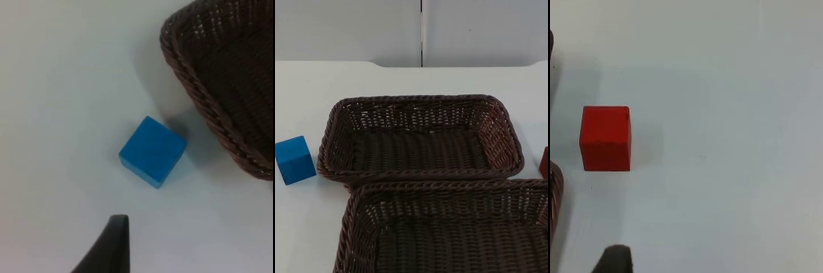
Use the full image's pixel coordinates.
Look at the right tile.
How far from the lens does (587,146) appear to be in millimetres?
442

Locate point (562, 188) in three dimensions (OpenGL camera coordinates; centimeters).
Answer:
(-10.6, -4.5, -38.4)

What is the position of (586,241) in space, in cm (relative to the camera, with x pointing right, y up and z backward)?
(-9.3, -9.8, -42.0)

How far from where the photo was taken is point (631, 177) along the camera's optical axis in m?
0.47

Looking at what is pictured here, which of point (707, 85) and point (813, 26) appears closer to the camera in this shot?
point (707, 85)

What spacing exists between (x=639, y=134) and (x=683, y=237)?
13.9 centimetres

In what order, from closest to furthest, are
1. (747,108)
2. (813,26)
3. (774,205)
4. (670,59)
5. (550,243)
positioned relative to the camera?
(550,243) < (774,205) < (747,108) < (670,59) < (813,26)

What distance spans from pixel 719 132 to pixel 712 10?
0.24 metres

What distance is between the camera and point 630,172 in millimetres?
477

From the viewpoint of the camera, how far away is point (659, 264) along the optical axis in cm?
41.0

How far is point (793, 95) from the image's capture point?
1.866 ft

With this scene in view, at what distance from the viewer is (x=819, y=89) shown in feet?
1.90

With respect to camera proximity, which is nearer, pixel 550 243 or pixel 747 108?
pixel 550 243

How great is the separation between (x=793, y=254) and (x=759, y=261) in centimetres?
3.3

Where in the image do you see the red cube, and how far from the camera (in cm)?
(605, 136), 44.3 cm

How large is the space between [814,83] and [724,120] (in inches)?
5.24

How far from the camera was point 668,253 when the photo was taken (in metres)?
0.42

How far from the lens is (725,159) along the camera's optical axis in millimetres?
496
